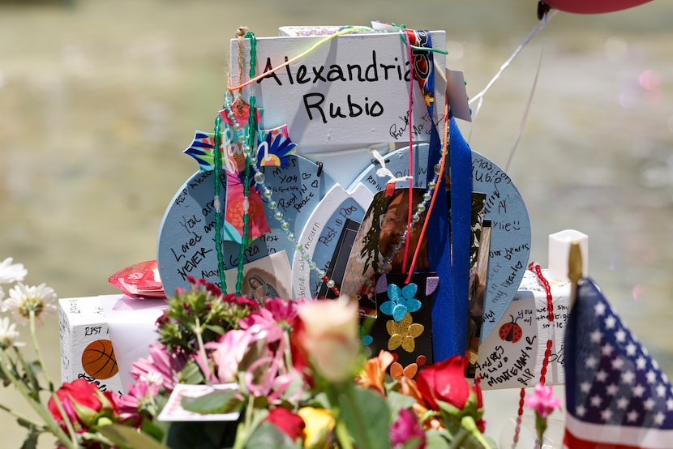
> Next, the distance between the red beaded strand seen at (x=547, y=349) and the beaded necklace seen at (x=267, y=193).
About 37.6 cm
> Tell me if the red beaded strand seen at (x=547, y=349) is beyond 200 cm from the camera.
No
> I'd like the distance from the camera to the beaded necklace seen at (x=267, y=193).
About 118.3 cm
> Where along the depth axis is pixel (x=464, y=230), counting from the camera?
About 123.2 cm
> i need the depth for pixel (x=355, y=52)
About 119.6 cm
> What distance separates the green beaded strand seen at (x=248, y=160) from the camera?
About 117.0 cm
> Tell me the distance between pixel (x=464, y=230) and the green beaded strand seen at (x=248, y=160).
About 24.4 cm
